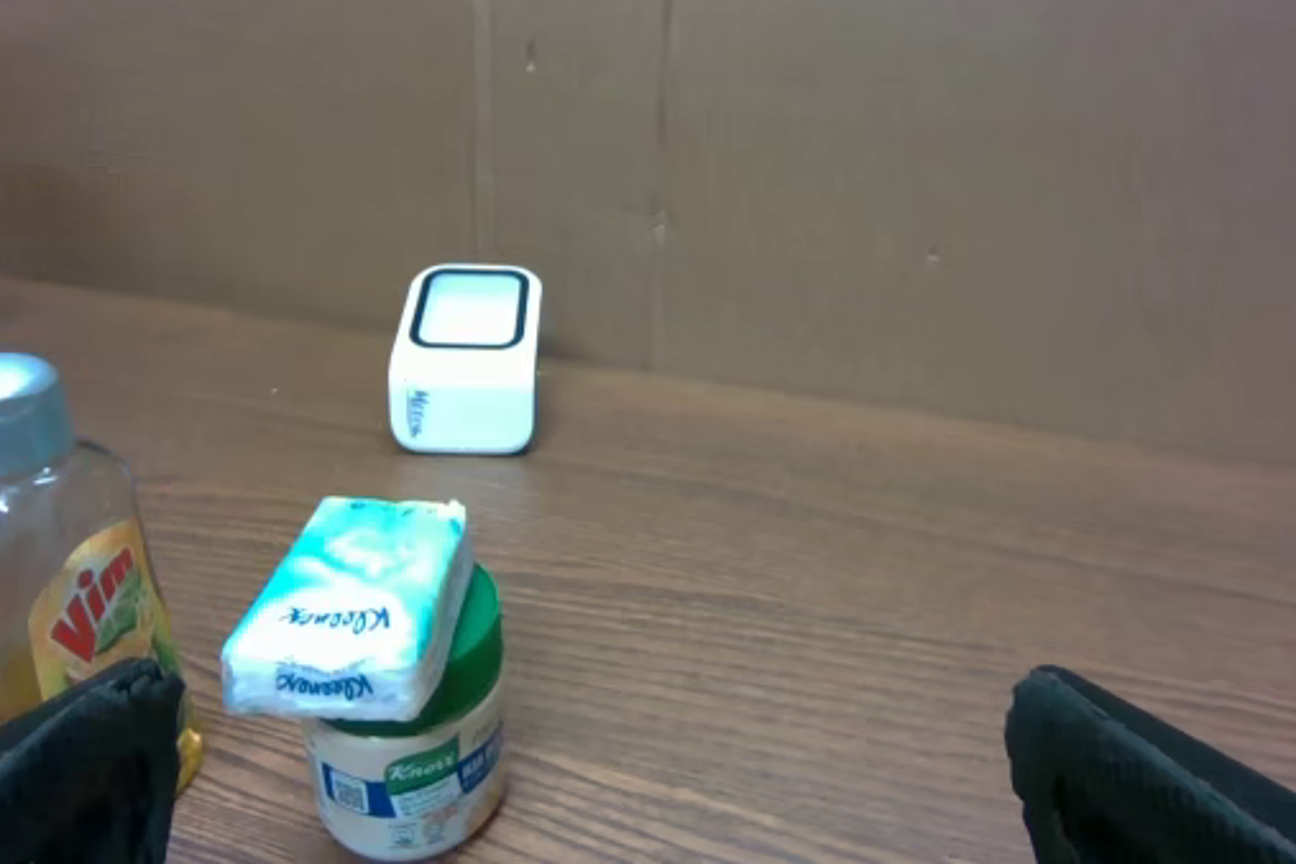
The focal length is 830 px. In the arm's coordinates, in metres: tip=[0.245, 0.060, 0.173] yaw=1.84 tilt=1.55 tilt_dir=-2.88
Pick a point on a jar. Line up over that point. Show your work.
Jar: pixel (407, 775)
Going straight down, the gripper lands: below the image
Offset right in the image ≈ -0.057 m
Offset up in the image ≈ 0.105 m
Image right, in the arm's axes = (cos(yaw), sin(yaw)) = (cos(1.84), sin(1.84)) = (-0.266, 0.964)
Image up, in the arm's axes = (-sin(yaw), cos(yaw)) = (-0.964, -0.266)
Move = offset right · image right + offset up · image up = -0.057 · (-0.266, 0.964) + 0.105 · (-0.964, -0.266) = (-0.086, -0.083) m
Goal = tip + move = (0.245, 0.060) + (-0.086, -0.083) = (0.159, -0.023) m
Length of the move = √((-0.086)² + (-0.083)²) = 0.120 m
Lined up before moving (within 0.02 m)? 0.120 ≥ 0.02, so no
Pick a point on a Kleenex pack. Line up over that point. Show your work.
Kleenex pack: pixel (341, 642)
Going straight down, the gripper lands: below the image
Offset right in the image ≈ -0.067 m
Offset up in the image ≈ 0.093 m
Image right, in the arm's axes = (cos(yaw), sin(yaw)) = (cos(1.84), sin(1.84)) = (-0.266, 0.964)
Image up, in the arm's axes = (-sin(yaw), cos(yaw)) = (-0.964, -0.266)
Move = offset right · image right + offset up · image up = -0.067 · (-0.266, 0.964) + 0.093 · (-0.964, -0.266) = (-0.072, -0.089) m
Goal = tip + move = (0.245, 0.060) + (-0.072, -0.089) = (0.173, -0.029) m
Length of the move = √((-0.072)² + (-0.089)²) = 0.114 m
Lined up before moving (within 0.02 m)? 0.114 ≥ 0.02, so no
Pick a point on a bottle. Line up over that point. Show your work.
Bottle: pixel (44, 591)
Going straight down, the gripper lands: below the image
Offset right in the image ≈ -0.160 m
Offset up in the image ≈ 0.118 m
Image right, in the arm's axes = (cos(yaw), sin(yaw)) = (cos(1.84), sin(1.84)) = (-0.266, 0.964)
Image up, in the arm's axes = (-sin(yaw), cos(yaw)) = (-0.964, -0.266)
Move = offset right · image right + offset up · image up = -0.160 · (-0.266, 0.964) + 0.118 · (-0.964, -0.266) = (-0.071, -0.186) m
Goal = tip + move = (0.245, 0.060) + (-0.071, -0.186) = (0.174, -0.126) m
Length of the move = √((-0.071)² + (-0.186)²) = 0.199 m
Lined up before moving (within 0.02 m)? 0.199 ≥ 0.02, so no
